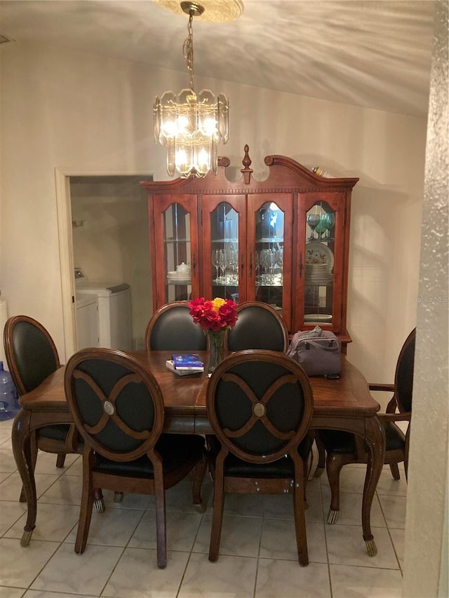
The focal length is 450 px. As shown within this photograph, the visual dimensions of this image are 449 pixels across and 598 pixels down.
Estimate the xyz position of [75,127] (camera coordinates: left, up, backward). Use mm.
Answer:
(1178, 1358, -3541)

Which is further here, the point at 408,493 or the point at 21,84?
the point at 21,84

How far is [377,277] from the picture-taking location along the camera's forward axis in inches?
136

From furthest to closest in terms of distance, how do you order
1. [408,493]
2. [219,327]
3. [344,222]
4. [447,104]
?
[344,222] → [219,327] → [408,493] → [447,104]

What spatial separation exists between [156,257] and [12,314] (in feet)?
4.72

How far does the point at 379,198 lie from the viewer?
3.38 metres

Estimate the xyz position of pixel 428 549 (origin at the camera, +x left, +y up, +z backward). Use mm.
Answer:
(-329, -405, -725)

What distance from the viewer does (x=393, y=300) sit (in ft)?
11.4

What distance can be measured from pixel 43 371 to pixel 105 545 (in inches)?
36.4

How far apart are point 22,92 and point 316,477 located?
3527 millimetres

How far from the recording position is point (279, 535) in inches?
83.3

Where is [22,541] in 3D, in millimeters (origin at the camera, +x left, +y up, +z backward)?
(930, -1116, -2061)

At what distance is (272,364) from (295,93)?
2.43m

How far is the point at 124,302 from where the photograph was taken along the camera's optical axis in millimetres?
4629

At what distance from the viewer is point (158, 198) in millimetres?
3270

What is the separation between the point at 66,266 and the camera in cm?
371

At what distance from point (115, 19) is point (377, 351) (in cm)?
293

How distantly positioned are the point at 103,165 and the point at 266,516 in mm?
2780

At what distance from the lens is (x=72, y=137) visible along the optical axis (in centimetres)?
355

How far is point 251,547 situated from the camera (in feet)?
6.66

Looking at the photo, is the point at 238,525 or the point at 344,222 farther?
the point at 344,222

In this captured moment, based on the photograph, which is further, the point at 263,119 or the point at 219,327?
the point at 263,119

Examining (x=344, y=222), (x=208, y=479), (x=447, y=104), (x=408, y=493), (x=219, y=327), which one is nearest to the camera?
(x=447, y=104)
